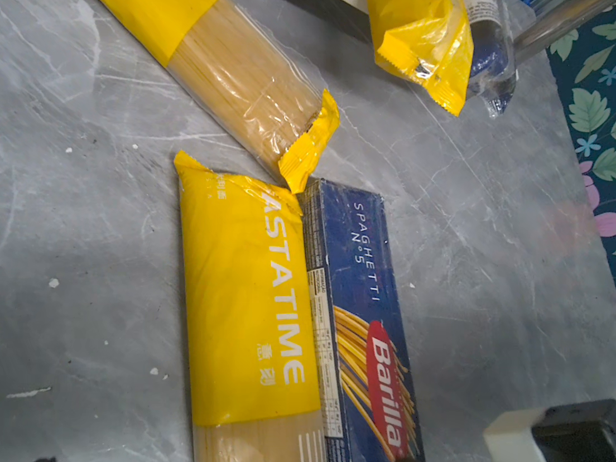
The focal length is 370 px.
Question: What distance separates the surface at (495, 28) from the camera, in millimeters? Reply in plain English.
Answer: It's roughly 354 mm from the lens.

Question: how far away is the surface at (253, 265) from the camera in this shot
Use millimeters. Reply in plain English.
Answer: Roughly 222 mm.

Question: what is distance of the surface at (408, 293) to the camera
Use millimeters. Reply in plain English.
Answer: Close to 349 mm.

